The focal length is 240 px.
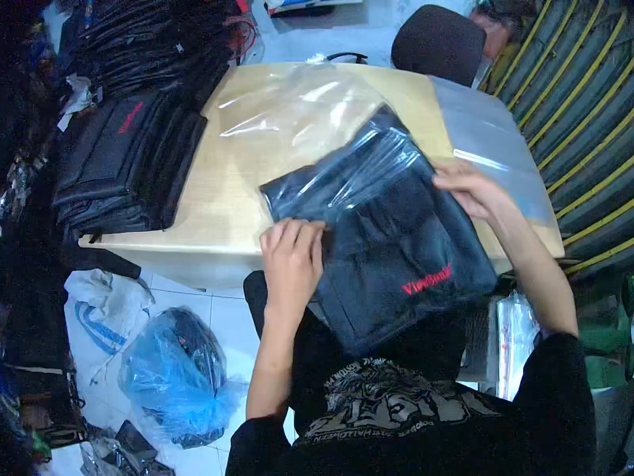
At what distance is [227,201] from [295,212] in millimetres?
140

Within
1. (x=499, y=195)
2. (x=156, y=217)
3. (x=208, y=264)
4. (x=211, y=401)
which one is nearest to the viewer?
(x=499, y=195)

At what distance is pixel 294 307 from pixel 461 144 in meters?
0.497

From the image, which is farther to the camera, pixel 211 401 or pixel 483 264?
pixel 211 401

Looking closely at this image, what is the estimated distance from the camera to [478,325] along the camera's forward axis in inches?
22.93

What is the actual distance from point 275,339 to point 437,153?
463mm

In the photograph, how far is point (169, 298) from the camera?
1.081m

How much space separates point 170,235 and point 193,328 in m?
0.782

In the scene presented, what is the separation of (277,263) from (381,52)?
4.226ft

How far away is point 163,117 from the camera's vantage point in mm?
355

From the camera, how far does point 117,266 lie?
1002mm

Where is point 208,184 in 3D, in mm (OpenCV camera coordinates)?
(-204, -100, 418)

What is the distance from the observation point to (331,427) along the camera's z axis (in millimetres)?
208

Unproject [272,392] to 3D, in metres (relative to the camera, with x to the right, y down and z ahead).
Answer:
(-0.071, 0.228, 0.305)

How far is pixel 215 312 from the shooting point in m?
1.076

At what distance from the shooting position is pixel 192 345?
34.73 inches

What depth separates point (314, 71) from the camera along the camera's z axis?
1.465ft

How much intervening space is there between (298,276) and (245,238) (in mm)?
143

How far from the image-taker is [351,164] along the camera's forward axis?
0.326m

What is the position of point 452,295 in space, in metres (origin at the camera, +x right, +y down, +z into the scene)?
(0.192, 0.083, 0.303)

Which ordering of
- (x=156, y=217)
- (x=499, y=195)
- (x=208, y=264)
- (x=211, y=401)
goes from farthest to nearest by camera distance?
(x=208, y=264), (x=211, y=401), (x=156, y=217), (x=499, y=195)

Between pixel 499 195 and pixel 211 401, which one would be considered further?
pixel 211 401

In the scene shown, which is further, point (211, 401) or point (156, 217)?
point (211, 401)
